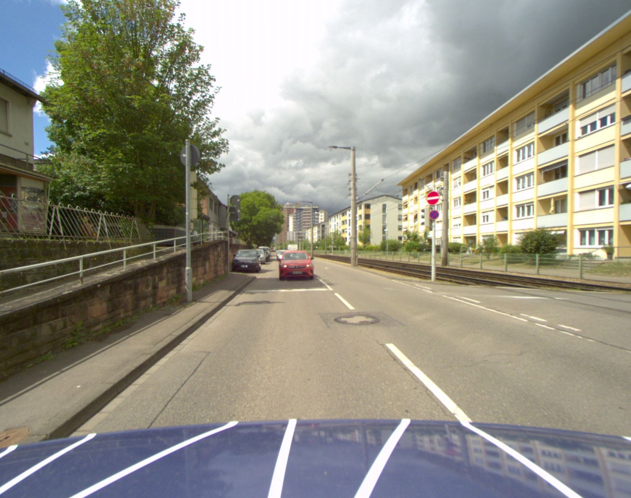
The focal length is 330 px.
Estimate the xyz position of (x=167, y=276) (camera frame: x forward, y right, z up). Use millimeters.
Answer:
(8474, -3892, -726)

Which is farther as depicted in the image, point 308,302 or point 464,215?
point 464,215

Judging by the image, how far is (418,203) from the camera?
201 ft

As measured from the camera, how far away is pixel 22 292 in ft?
21.2

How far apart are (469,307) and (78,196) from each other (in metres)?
18.6

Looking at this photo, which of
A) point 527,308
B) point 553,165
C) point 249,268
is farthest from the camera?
point 553,165

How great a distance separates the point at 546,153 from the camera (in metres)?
28.8

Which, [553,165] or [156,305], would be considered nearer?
[156,305]

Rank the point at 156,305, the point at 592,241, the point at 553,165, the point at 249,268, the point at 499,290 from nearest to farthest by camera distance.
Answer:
the point at 156,305, the point at 499,290, the point at 249,268, the point at 592,241, the point at 553,165

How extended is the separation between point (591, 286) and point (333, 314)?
495 inches

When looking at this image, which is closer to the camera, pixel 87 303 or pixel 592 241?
pixel 87 303

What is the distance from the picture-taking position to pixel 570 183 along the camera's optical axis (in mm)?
26035

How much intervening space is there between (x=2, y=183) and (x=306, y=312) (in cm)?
1352

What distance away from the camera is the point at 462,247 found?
3899 centimetres

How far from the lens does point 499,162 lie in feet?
118

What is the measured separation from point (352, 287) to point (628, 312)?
7.97m

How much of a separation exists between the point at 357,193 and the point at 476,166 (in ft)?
68.4

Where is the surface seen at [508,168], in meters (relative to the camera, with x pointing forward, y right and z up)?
(34.04, 18.54, 7.77)

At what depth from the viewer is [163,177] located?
1178 cm

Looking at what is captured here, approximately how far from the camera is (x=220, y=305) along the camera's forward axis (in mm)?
9134

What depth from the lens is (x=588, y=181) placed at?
24737mm

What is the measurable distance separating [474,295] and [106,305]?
10287 mm

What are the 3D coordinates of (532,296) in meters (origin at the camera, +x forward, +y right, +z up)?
(10.87, 6.67, -1.47)
